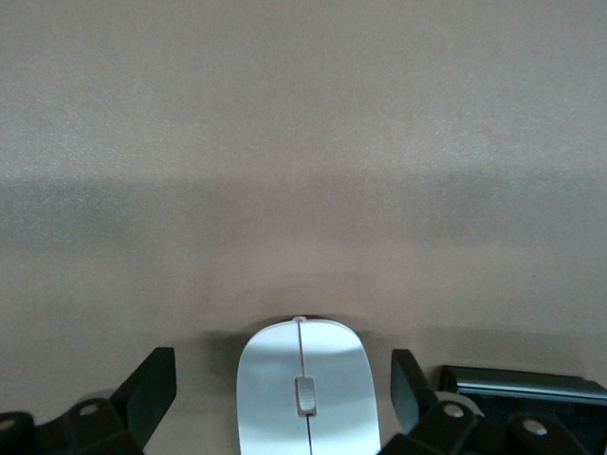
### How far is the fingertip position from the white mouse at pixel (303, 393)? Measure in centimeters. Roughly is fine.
The gap is 2 cm.

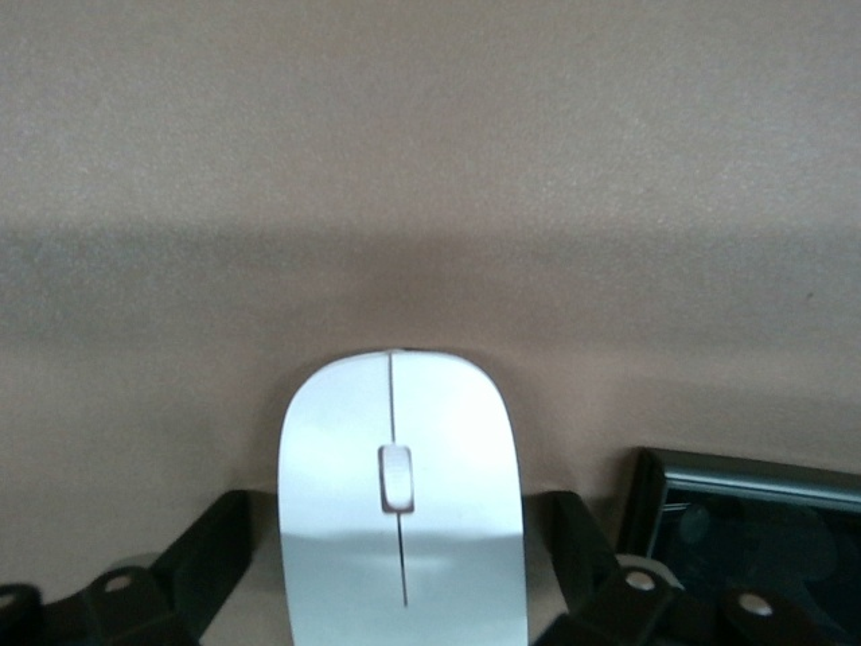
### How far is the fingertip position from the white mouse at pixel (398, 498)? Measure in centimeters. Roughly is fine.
The gap is 5 cm.

